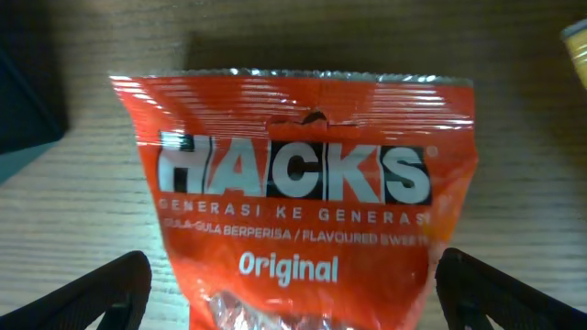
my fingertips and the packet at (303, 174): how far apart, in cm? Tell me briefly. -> Close to 3.2 cm.
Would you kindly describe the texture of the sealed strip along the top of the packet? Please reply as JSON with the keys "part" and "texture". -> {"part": "top seal", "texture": "crimped with fine ridges"}
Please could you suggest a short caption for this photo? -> Hacks sweets packet near a gripper
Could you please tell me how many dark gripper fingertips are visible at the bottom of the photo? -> Two fingertips
